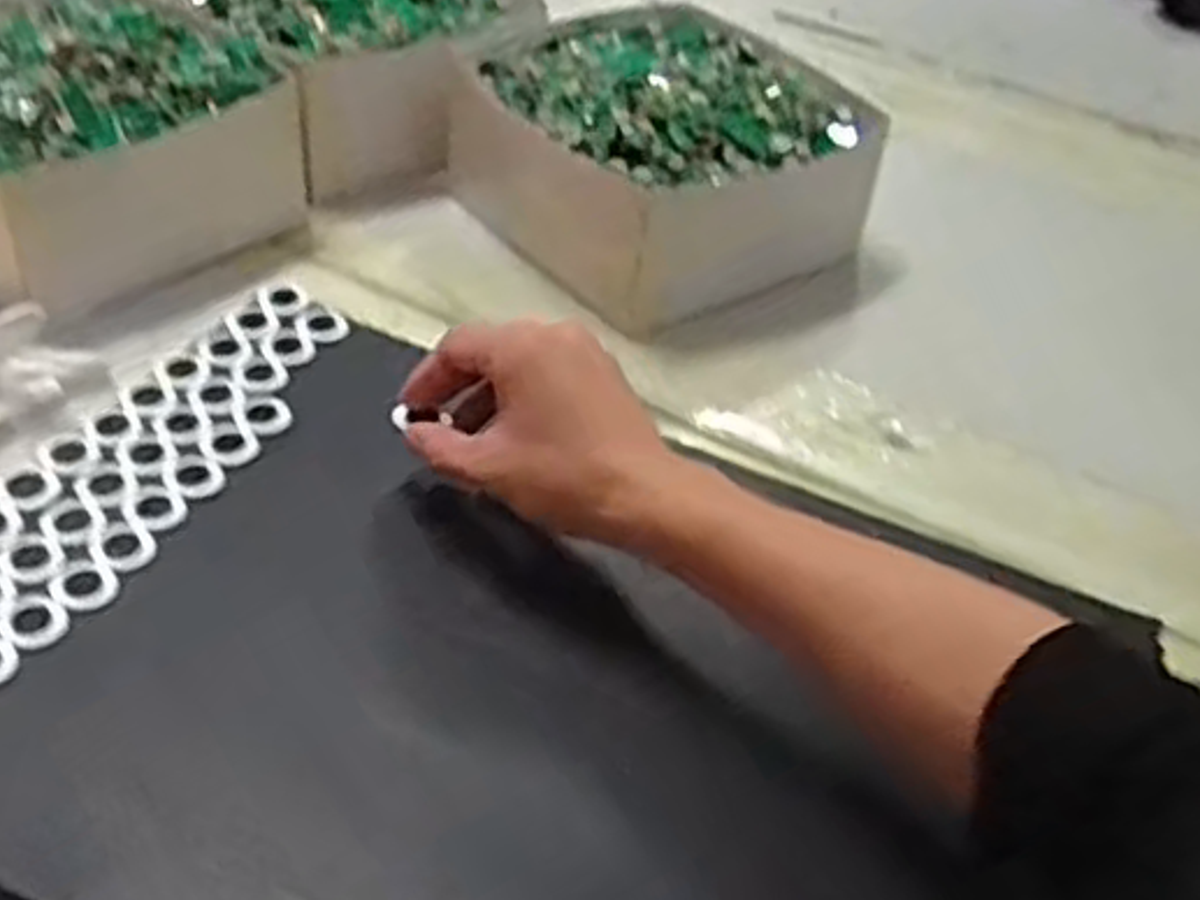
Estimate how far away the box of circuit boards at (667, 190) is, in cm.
85.9
